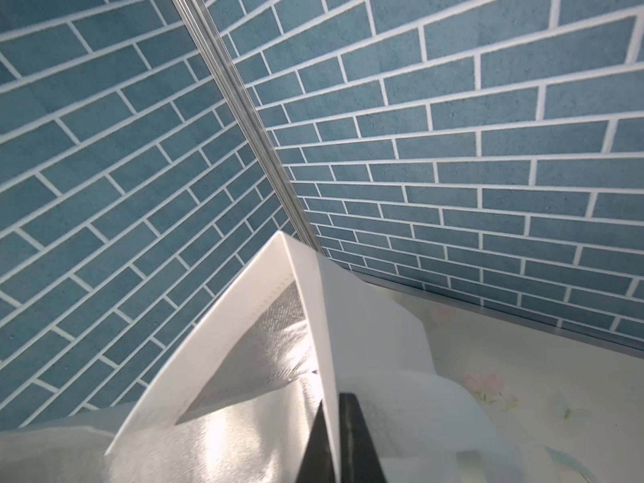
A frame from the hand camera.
Give me the range from the camera to the spot at pixel (415,114). Report lengths in cm. Answer: 39.2
Work out whether the spot at pixel (510,406) or the spot at pixel (267,235) is the more distant one. Answer: spot at pixel (267,235)
Please tell me the depth of the spot at pixel (514,208) as seen from the camera. Report lengths in cm. Answer: 39.0
